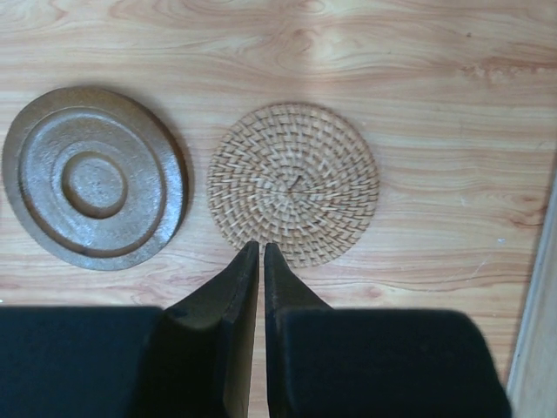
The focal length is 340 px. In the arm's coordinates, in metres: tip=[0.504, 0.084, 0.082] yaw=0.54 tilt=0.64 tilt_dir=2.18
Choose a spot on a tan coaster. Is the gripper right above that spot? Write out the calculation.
Tan coaster: at (294, 180)
Where the gripper would land: (270, 217)
Error right in the picture ≈ 0.014 m
Error up in the picture ≈ 0.023 m
Picture right, in the arm's axes = (cos(yaw), sin(yaw)) = (cos(0.54), sin(0.54)) = (0.858, 0.514)
Picture up, in the arm's axes = (-sin(yaw), cos(yaw)) = (-0.514, 0.858)
Move = error right × picture right + error up × picture up = 0.014 × (0.858, 0.514) + 0.023 × (-0.514, 0.858) = (0.000, 0.027) m
Goal = tip + move = (0.504, 0.084) + (0.000, 0.027) = (0.504, 0.111) m
Distance to move = √(0.000² + 0.027²) = 0.027 m
Lined up (within 0.02 m)? 0.027 ≥ 0.02, so no
